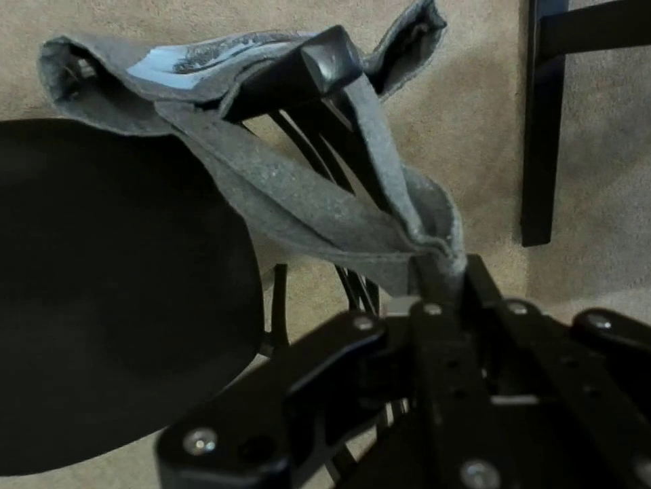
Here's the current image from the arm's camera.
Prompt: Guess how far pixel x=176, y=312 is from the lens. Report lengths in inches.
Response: 26.8 inches.

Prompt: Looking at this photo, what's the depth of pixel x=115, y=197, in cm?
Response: 62.7 centimetres.

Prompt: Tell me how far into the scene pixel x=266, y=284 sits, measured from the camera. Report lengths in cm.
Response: 121.9 centimetres.

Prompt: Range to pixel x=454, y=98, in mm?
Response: 1156 millimetres.

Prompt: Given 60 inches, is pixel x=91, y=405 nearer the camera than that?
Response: Yes.

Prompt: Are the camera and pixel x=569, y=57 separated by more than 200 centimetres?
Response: No.

